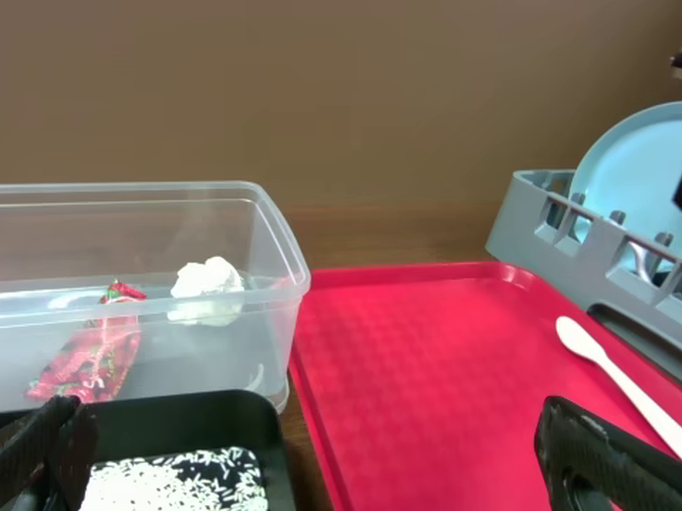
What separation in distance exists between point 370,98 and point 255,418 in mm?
456

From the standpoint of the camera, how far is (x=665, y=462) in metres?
0.068

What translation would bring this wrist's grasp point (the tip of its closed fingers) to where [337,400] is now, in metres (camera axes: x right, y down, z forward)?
(0.003, 0.071, 0.238)

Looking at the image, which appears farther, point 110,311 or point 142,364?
point 142,364

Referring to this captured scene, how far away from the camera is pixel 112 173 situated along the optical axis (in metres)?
0.538

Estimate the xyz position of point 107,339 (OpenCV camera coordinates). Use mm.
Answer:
(-126, 46, 241)

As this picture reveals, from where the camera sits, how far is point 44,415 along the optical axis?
78 mm

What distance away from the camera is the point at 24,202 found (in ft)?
1.159

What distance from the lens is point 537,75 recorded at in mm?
674

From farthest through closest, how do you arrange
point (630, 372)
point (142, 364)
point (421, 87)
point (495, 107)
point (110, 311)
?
point (495, 107) > point (421, 87) > point (630, 372) > point (142, 364) > point (110, 311)

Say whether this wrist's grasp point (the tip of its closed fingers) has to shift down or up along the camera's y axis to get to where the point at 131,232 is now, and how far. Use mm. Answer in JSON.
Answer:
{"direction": "up", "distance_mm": 55}

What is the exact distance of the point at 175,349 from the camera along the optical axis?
0.260m

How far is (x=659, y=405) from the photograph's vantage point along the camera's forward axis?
14.66 inches

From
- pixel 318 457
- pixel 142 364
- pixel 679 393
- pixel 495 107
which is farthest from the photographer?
pixel 495 107

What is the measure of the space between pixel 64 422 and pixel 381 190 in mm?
616

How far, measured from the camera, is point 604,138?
1.829 ft

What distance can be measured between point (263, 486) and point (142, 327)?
4.57 inches

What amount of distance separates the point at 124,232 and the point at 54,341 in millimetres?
180

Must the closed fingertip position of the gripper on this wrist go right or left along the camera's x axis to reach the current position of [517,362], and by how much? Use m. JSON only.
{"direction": "right", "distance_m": 0.156}

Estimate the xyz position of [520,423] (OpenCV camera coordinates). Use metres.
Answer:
(0.129, 0.122, 0.338)

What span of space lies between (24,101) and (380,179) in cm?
44.2

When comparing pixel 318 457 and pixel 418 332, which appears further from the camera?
pixel 418 332

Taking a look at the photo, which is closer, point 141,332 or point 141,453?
point 141,332

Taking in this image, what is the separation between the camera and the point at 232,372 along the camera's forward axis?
0.939 ft

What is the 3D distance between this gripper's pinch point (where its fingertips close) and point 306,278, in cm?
18.7

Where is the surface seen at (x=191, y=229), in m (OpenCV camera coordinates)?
(-0.136, -0.024, 0.412)

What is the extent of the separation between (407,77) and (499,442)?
0.463 metres
